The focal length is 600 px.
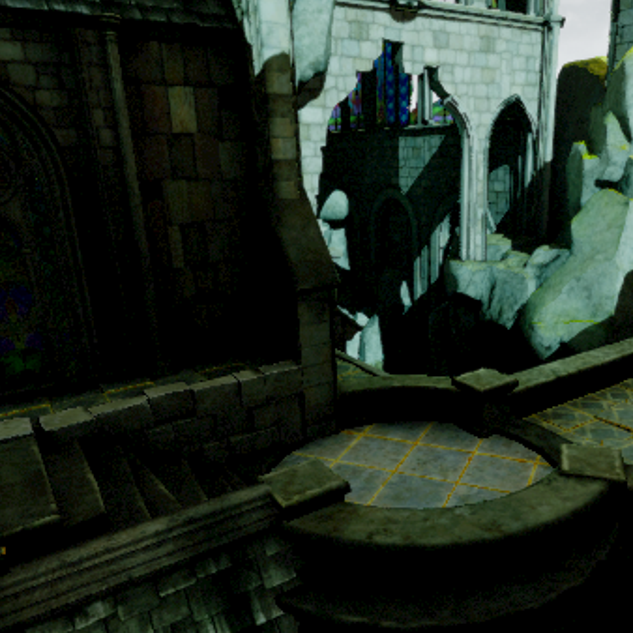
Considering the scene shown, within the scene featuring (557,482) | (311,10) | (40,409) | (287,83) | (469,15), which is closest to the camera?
(557,482)

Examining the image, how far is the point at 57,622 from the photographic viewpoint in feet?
21.4

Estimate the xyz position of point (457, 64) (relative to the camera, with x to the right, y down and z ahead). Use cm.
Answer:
(428, -738, 1781)

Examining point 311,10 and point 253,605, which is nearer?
point 253,605

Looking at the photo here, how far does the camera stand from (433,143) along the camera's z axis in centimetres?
2478

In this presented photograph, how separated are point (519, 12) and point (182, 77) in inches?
559

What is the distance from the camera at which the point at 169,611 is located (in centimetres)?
691

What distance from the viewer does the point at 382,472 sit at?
10.2 m

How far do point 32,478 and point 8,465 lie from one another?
2.06ft

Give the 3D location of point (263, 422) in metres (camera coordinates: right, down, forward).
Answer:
(-0.90, 1.94, 10.94)

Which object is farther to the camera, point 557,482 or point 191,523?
point 557,482

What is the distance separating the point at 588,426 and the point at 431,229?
15.5 metres

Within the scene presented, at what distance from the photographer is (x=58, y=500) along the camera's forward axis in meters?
7.78

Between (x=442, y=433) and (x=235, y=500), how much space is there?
5.23 m

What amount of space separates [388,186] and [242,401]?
19.5 metres

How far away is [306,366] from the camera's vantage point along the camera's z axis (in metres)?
11.3

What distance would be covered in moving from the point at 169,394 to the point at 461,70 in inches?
526

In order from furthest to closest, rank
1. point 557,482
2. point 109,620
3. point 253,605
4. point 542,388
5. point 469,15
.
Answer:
point 469,15
point 542,388
point 557,482
point 253,605
point 109,620

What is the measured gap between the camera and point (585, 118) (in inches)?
750

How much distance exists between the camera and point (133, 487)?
27.6 ft

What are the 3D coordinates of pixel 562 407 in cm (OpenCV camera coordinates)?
(531, 196, 1214)

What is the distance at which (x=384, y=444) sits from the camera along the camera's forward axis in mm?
11248

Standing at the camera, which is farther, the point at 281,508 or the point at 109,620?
the point at 281,508
